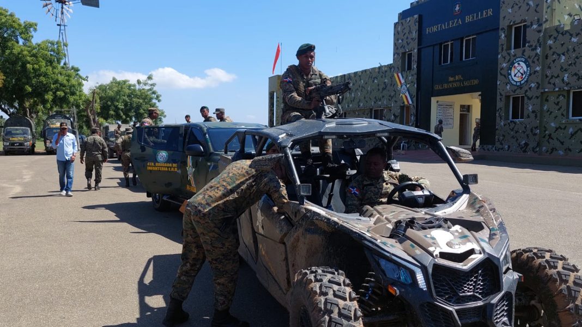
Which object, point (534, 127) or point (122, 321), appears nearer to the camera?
point (122, 321)

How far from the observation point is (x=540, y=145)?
65.7ft

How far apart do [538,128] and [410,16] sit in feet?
36.7

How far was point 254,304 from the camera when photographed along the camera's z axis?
4184mm

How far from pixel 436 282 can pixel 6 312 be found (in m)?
3.73

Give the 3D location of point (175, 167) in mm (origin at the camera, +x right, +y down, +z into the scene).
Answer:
(-2015, 67, 7996)

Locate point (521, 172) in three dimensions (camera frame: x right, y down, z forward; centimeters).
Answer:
(732, 29, 1451)

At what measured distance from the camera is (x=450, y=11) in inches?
958

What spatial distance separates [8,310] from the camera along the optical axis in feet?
13.4

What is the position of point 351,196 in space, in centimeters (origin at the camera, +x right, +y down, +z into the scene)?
(51, 28, 386)

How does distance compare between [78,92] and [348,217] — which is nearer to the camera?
[348,217]

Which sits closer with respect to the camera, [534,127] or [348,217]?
[348,217]

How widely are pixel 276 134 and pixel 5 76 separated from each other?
36584 millimetres

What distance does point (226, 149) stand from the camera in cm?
607

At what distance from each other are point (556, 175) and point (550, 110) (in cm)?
723

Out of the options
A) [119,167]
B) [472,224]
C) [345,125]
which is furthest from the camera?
[119,167]

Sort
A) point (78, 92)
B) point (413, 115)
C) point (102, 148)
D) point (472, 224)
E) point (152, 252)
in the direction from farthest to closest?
point (78, 92) → point (413, 115) → point (102, 148) → point (152, 252) → point (472, 224)

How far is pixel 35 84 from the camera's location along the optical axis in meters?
34.2

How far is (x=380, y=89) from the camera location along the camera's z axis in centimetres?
2928

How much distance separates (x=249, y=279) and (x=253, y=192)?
173 cm

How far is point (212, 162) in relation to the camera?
6.96 meters

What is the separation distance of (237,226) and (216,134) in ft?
10.9

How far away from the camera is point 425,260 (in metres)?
2.45
